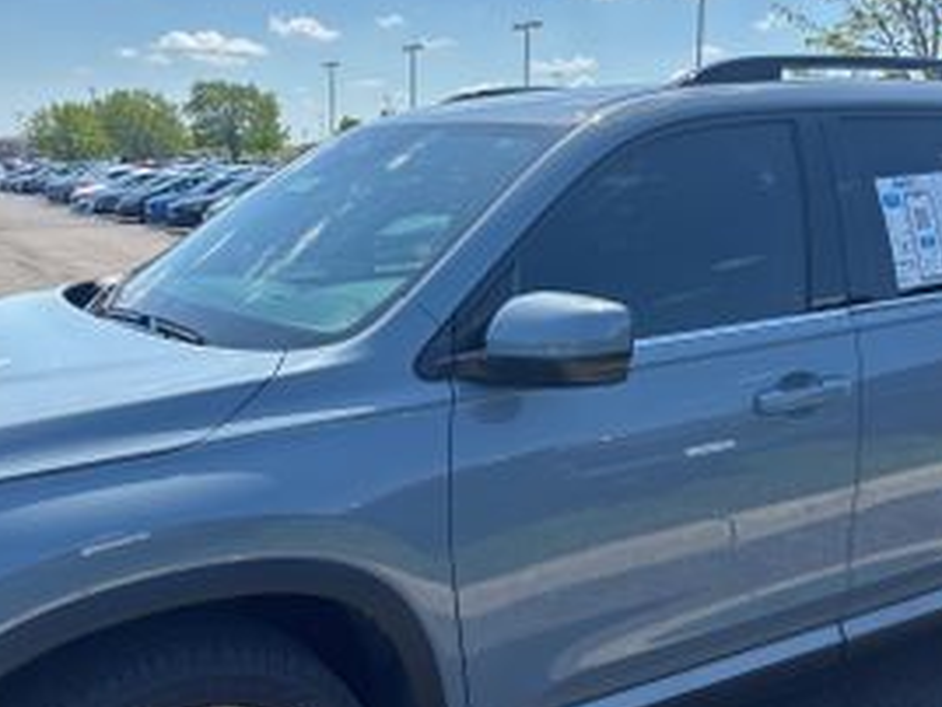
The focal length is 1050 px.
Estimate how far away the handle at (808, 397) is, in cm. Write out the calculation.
Endpoints: (753, 398), (851, 388)
Actual size ≈ 20.4 cm
Size in pixels = sqrt((851 - 753)^2 + (398 - 388)^2) = 99 px
Depth = focal length * actual size / size in pixels = 1050 * 20.4 / 99 = 216.4 cm
